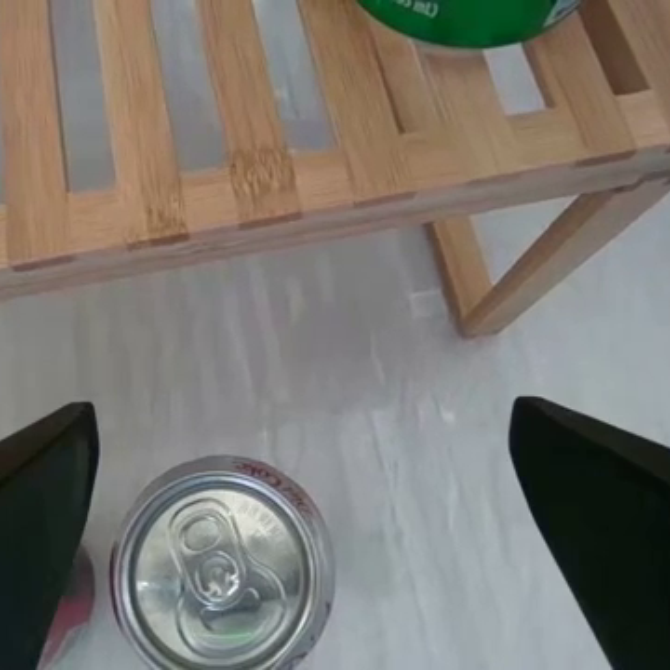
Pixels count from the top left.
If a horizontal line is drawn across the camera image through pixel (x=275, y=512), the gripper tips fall above it.
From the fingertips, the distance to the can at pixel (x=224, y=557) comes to 7 cm.
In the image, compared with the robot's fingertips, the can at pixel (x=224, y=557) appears lower.
